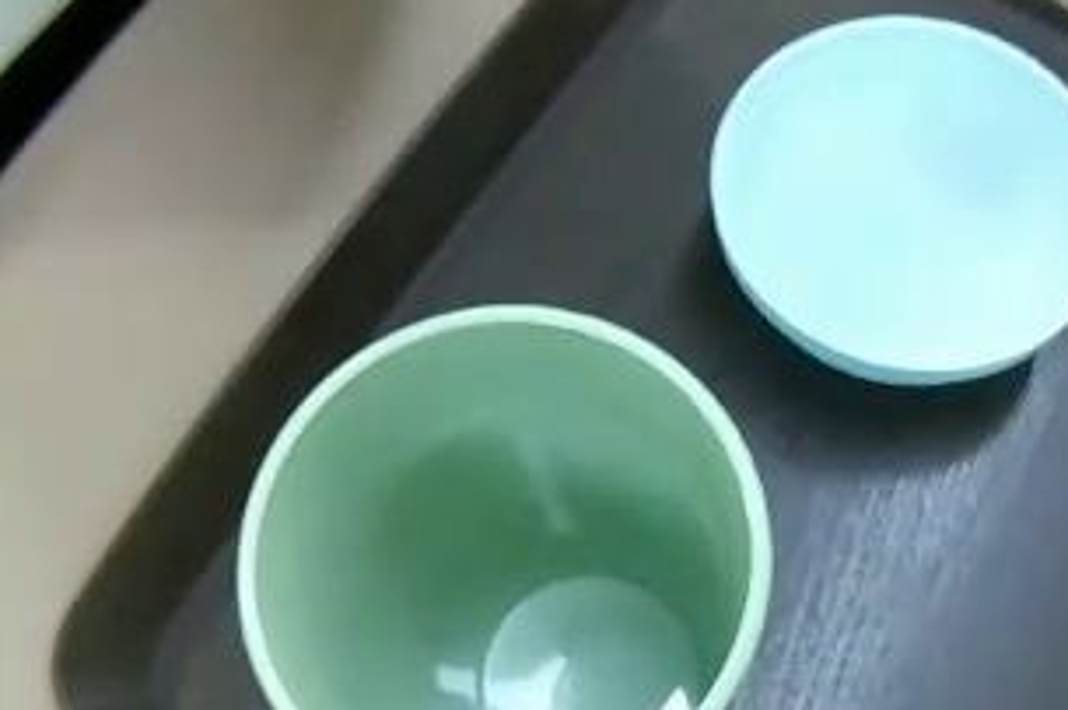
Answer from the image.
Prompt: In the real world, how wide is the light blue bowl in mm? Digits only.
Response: 113

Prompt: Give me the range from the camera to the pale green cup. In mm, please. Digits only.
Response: 321

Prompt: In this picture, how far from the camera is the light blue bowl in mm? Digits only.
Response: 351

